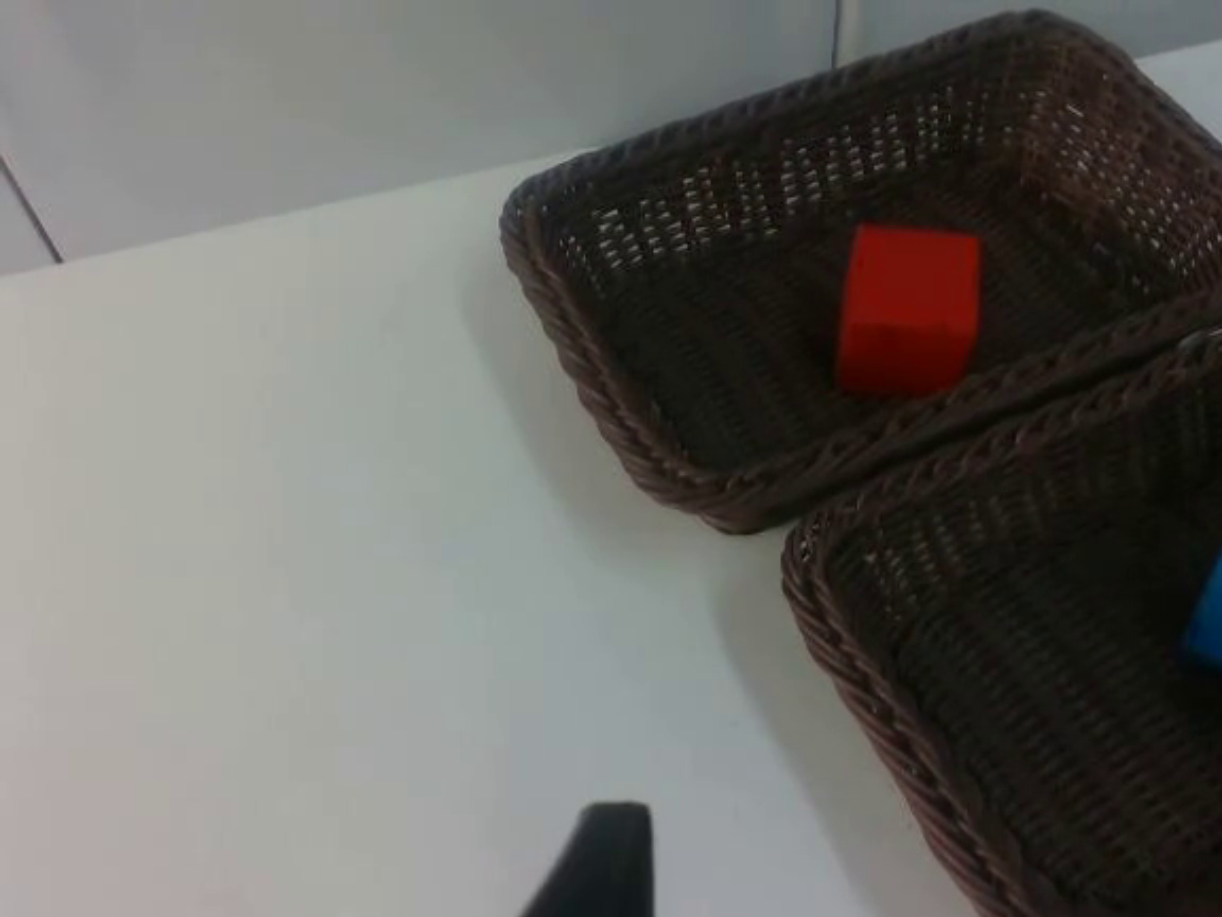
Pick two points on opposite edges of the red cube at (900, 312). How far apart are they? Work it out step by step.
True span ~ 5.3 cm
Opposite edges: (841, 306), (978, 320)
Span in pixels = sqrt((978 - 841)**2 + (320 - 306)**2) = 138 px
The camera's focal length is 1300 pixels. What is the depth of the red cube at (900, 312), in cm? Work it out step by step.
Depth = focal length * true span / span in pixels = 1300 * 5.3 / 138 = 49.9 cm
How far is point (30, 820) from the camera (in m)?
0.475
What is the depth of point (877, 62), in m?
0.586
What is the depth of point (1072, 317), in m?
0.574
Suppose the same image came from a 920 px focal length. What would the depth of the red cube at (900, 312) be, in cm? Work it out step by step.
Depth = focal length * true span / span in pixels = 920 * 5.3 / 138 = 35.3 cm
